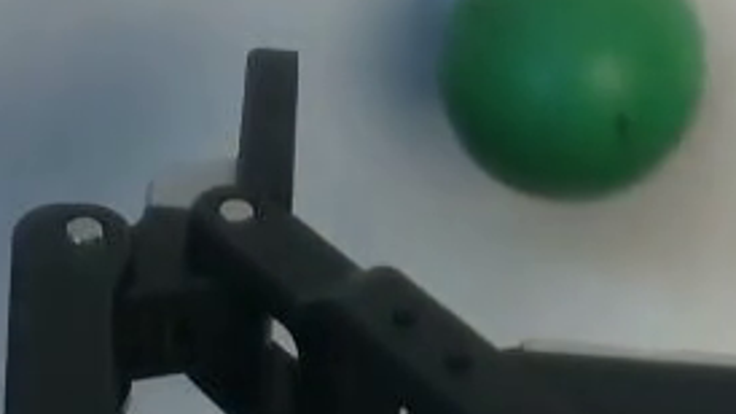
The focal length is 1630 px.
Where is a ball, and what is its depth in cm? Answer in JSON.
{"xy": [570, 57], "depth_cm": 24.7}
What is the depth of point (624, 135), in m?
0.252
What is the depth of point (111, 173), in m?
0.307
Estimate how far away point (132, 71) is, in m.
0.294
